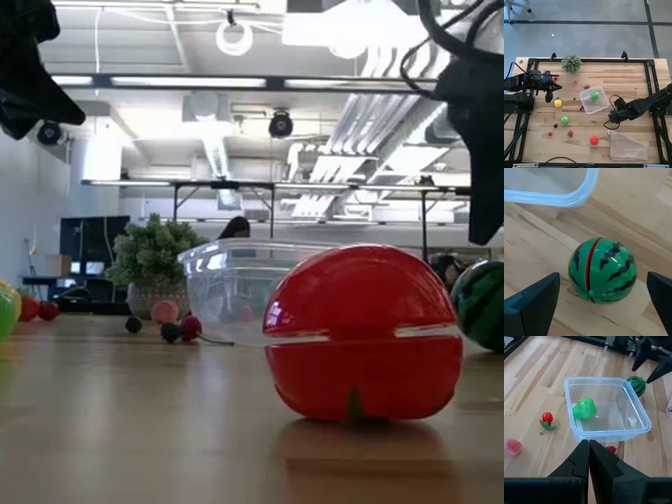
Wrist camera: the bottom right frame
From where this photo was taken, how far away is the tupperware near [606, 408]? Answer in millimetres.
413 mm

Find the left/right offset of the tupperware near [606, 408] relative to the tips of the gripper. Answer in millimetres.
69 mm to the right

